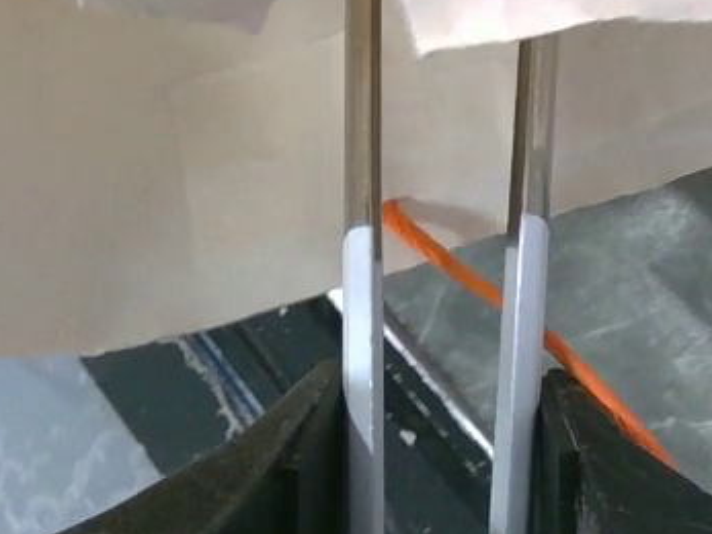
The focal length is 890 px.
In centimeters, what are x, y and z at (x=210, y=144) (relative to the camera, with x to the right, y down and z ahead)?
(-2.8, -2.4, 18.2)

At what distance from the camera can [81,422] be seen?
0.347m

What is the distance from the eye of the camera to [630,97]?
0.170 meters

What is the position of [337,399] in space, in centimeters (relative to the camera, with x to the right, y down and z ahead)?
(-0.2, 1.9, 13.2)

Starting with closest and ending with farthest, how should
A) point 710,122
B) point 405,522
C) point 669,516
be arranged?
point 669,516 → point 710,122 → point 405,522

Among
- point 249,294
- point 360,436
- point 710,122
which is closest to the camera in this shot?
point 360,436

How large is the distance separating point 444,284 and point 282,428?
11.7 cm

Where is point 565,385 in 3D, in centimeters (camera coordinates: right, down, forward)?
(3.1, 1.8, 13.0)

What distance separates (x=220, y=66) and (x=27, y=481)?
10.32 inches

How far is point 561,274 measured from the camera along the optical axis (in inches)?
8.01

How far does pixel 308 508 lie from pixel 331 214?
0.076 m

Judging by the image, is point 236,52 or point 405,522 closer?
point 236,52

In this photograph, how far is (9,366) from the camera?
0.375 metres

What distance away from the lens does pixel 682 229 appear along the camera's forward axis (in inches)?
7.16

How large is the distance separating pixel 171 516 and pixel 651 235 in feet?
0.431

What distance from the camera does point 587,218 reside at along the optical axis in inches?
7.72

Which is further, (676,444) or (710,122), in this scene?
(676,444)

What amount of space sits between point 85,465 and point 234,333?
110mm

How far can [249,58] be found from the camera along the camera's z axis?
17.7cm

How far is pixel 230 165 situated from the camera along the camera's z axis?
182mm

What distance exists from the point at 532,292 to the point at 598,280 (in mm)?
73

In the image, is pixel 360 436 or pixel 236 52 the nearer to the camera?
pixel 360 436

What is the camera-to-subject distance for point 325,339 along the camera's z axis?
0.838 ft
